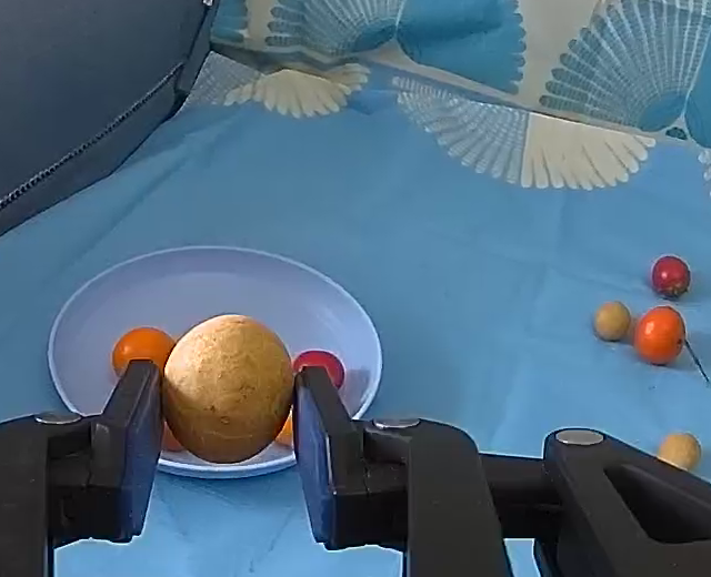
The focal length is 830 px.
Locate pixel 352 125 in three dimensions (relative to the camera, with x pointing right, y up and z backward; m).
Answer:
(-0.002, 0.150, -0.762)

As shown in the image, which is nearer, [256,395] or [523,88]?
[256,395]

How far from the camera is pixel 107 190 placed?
2.010 feet

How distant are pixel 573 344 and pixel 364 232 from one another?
0.600 ft

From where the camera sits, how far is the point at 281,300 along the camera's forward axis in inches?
21.40

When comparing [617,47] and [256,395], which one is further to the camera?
[617,47]

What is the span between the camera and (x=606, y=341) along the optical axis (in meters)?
0.56

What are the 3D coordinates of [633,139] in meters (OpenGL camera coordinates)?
(0.267, 0.134, -0.752)

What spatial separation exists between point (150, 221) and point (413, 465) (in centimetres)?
54.1

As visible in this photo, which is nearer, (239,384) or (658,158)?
(239,384)

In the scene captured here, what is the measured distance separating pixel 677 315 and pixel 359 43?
16.87 inches

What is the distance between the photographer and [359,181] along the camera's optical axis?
27.13 inches

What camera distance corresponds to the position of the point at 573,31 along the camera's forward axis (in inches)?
29.38

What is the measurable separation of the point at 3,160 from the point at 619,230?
483 millimetres

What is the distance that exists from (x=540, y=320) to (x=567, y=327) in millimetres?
20

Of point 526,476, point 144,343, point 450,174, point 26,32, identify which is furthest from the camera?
point 450,174

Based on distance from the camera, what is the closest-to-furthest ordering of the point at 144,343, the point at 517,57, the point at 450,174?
the point at 144,343, the point at 450,174, the point at 517,57

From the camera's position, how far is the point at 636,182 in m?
0.72

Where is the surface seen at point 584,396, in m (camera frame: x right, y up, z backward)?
(0.147, -0.071, -0.517)

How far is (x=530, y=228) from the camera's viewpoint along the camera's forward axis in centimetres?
65.8

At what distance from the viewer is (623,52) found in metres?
0.74

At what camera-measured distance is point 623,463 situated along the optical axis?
92mm

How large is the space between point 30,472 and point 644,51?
0.76 meters
